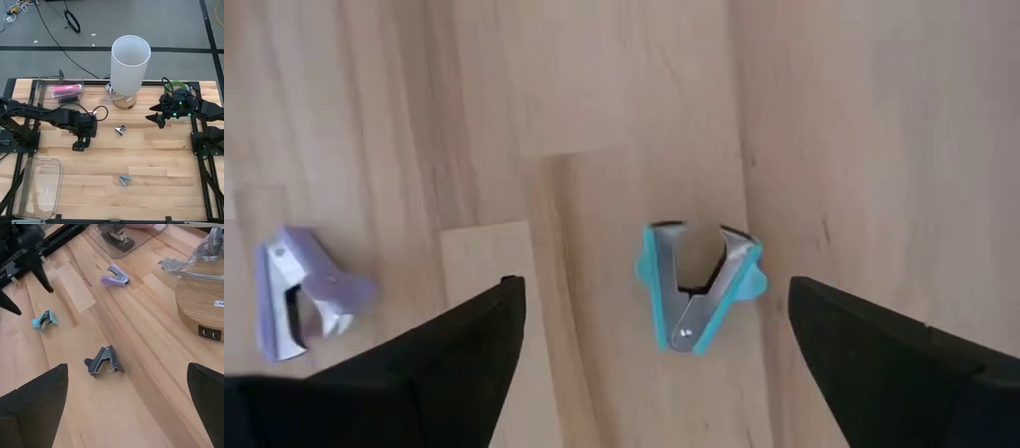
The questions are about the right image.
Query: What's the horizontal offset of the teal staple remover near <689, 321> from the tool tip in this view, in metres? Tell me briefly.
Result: Looks like 0.015 meters to the right.
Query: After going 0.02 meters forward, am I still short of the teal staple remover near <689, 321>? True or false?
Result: true
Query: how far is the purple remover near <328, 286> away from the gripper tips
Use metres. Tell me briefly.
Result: Around 0.149 meters to the purple remover near <328, 286>.
